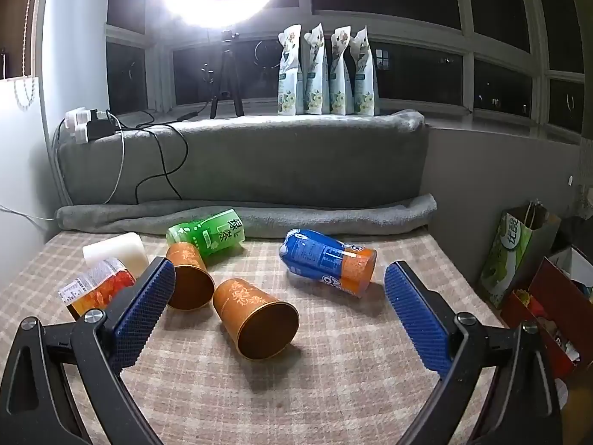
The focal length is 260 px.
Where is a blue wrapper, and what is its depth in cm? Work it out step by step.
Position in the image: (329, 262)
Edge pixels: (319, 281), (334, 239)
Span in pixels = √((334 - 319)² + (281 - 239)²) = 45 px
Real span ≈ 5.8 cm
Distance = focal length · real span / span in pixels = 260 · 5.8 / 45 = 33.5 cm
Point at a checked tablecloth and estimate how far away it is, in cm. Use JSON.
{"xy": [276, 397], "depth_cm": 19.2}
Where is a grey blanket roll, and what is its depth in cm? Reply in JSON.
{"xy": [250, 217], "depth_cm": 46.2}
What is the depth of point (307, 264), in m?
0.331
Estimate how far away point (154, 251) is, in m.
0.432
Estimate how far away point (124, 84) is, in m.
0.957
